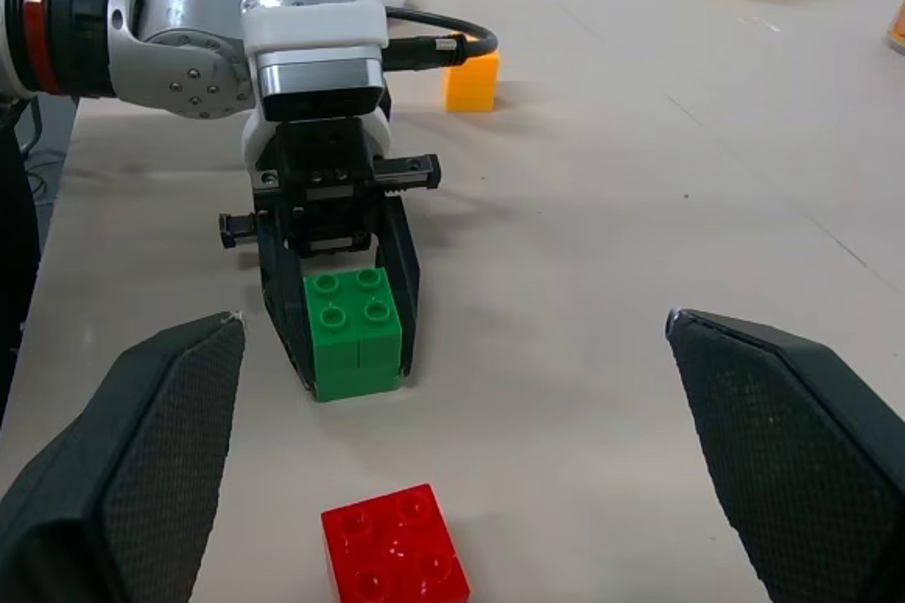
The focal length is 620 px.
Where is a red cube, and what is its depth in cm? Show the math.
Pixel: (397, 575)
Edge pixels: (337, 587), (456, 558)
Apparent span = √((456 − 337)² + (587 − 558)²) = 122 px
Real span ≈ 3.0 cm
Distance from the camera = focal length × real span / apparent span = 620 × 3.0 / 122 = 15.2 cm
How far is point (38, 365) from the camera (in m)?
0.23
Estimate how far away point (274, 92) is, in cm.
20.4
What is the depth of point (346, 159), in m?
0.24
